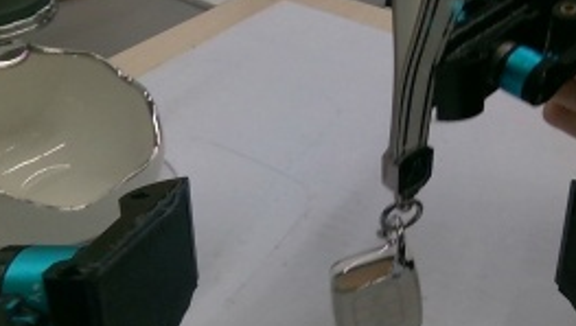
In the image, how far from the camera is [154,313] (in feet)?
0.268

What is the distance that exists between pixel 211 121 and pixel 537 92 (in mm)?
351

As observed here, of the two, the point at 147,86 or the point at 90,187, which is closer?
the point at 90,187

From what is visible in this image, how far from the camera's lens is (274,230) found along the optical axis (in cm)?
36.0

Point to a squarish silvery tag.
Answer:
(375, 300)

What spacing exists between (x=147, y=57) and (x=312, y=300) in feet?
1.261

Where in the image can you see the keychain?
(399, 191)

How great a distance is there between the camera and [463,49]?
0.157m

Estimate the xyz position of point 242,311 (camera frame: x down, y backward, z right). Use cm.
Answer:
(9.6, -30.6, -2.9)

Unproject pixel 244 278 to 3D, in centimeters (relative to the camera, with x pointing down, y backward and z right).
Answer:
(7.9, -32.6, -2.9)

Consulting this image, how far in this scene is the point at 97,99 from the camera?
0.346 metres

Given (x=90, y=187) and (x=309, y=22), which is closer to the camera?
(x=90, y=187)

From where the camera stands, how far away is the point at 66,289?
67 millimetres

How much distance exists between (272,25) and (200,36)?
0.094 meters

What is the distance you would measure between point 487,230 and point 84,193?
307mm

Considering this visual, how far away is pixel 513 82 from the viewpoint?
0.491 ft

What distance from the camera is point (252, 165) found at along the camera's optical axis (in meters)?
0.416

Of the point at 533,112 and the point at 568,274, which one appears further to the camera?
the point at 533,112

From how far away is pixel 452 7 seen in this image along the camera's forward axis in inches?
5.58
